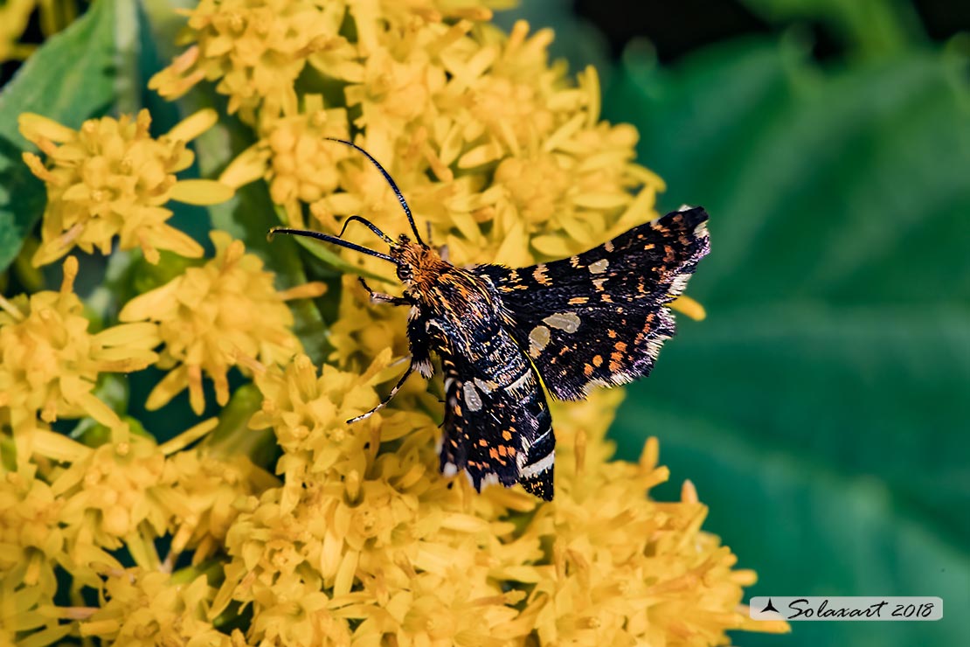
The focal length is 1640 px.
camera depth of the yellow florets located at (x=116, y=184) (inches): 2.7
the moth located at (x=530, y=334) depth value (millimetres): 71
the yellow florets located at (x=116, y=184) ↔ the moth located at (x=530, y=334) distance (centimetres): 1.9
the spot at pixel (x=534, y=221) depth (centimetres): 7.3
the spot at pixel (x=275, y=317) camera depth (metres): 0.069
